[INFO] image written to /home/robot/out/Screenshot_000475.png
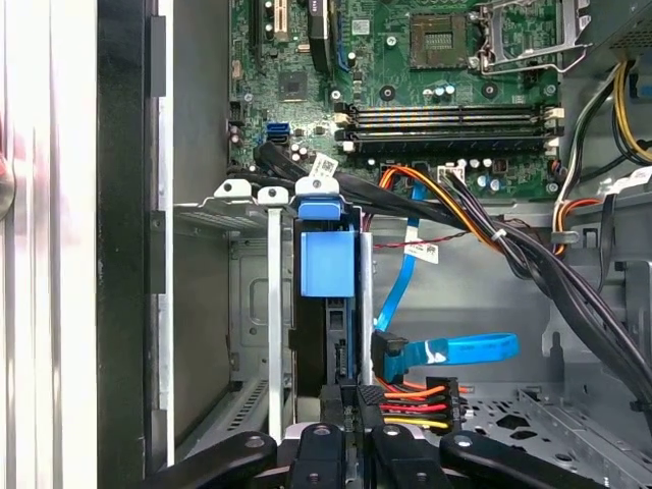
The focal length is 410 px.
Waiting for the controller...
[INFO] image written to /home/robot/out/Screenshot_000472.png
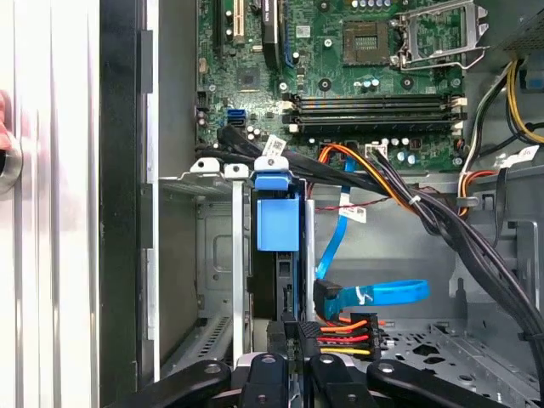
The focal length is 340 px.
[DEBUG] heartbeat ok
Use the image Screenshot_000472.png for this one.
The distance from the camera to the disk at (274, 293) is 177 mm.
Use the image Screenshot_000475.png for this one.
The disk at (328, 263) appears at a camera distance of 162 mm.
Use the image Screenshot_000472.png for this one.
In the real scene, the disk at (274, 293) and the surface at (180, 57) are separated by 205 mm, point to point.
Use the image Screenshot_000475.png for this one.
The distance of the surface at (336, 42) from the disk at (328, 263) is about 196 mm.
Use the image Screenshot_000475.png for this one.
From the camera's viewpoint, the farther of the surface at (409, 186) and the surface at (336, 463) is the surface at (409, 186).
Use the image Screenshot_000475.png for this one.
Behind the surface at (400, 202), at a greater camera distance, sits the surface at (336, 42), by 43 mm.
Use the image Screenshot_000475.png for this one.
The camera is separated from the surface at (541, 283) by 229 mm.
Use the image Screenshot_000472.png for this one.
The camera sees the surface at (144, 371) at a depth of 163 mm.
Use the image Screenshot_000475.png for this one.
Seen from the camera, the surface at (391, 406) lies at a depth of 167 mm.
